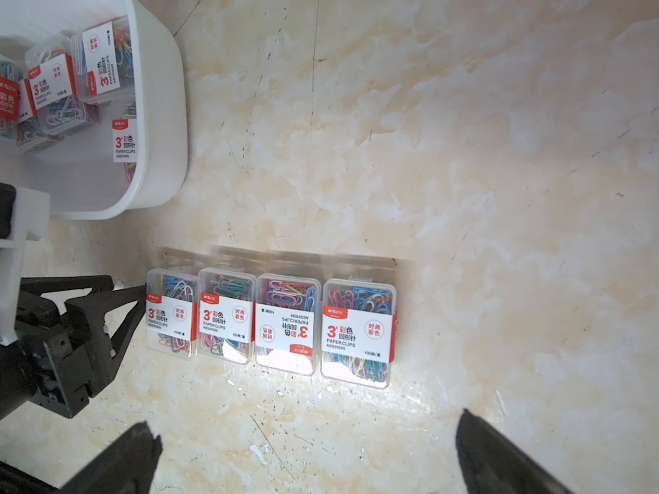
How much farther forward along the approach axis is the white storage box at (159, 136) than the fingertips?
0.18 m
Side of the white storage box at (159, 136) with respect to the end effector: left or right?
left
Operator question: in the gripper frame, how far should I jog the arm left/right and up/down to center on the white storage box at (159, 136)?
left 0.11 m / up 0.06 m
